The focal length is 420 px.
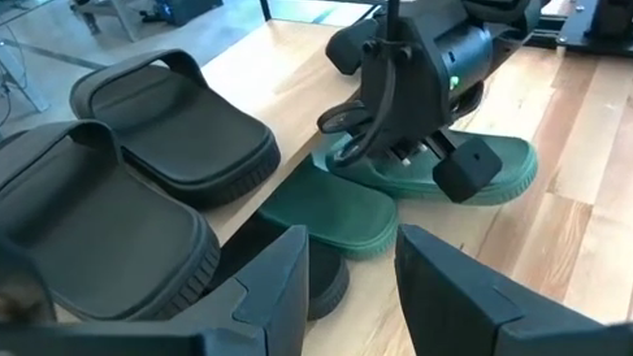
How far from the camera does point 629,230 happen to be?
0.39 meters

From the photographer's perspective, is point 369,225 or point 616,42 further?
point 616,42

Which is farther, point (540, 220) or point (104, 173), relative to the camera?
point (540, 220)

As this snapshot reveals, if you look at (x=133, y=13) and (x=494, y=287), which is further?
(x=133, y=13)

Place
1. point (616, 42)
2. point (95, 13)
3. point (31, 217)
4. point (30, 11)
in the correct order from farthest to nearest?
point (30, 11)
point (95, 13)
point (616, 42)
point (31, 217)

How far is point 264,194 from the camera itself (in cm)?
30.7

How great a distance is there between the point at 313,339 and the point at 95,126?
25.1cm

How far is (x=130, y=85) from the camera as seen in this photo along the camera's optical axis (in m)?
0.38

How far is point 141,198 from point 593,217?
40.9 cm

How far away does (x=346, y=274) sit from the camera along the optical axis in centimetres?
39.6

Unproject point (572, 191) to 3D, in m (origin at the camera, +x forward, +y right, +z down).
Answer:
(0.437, 0.267, 0.014)

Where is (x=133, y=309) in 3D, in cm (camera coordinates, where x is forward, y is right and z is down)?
(20.8, -9.1, 6.5)

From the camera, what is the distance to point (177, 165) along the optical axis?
28.8 cm

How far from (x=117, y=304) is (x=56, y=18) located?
478.7 centimetres

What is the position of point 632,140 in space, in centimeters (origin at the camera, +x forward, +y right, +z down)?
(47.2, 35.8, -4.2)

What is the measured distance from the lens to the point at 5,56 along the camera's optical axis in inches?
100.16

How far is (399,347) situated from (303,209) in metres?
0.17

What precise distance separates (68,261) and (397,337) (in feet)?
0.85

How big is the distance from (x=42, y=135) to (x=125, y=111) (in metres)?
0.09

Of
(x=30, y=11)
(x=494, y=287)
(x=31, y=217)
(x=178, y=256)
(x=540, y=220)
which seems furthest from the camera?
(x=30, y=11)

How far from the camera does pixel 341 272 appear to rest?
0.39 metres

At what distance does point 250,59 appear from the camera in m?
0.46

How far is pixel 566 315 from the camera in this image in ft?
0.20
